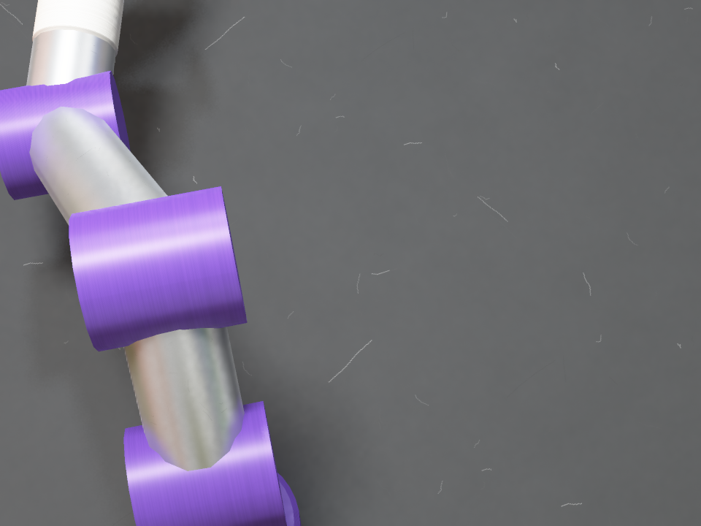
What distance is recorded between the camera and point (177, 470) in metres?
0.749

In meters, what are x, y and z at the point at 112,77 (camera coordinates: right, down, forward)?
(-0.175, -0.136, 0.931)

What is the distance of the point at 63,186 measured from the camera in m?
0.807

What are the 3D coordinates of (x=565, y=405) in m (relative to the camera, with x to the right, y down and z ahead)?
(0.164, 0.109, 0.966)

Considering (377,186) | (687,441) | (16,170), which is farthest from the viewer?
(377,186)

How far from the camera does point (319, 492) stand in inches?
36.97

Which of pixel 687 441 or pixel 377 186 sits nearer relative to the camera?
pixel 687 441

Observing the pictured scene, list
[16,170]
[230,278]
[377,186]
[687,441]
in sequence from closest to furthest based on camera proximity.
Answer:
[230,278] → [16,170] → [687,441] → [377,186]

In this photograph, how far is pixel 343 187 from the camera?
1.049 m

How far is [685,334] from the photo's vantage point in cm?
99.0

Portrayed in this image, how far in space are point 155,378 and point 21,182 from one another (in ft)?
0.807

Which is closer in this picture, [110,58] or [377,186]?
[110,58]

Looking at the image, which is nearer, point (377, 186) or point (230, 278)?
point (230, 278)

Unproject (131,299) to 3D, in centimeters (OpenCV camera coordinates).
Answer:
(-11.9, 2.0, 69.1)

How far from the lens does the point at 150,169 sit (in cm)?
105.7

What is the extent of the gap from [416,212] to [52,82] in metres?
0.311

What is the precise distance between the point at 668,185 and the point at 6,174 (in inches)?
20.82

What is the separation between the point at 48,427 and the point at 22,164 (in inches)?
8.18

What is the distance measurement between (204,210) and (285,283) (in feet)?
1.032

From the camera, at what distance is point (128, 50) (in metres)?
1.109

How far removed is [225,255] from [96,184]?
0.127 meters

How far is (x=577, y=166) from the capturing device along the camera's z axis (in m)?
1.055

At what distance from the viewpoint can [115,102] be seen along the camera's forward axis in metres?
0.915
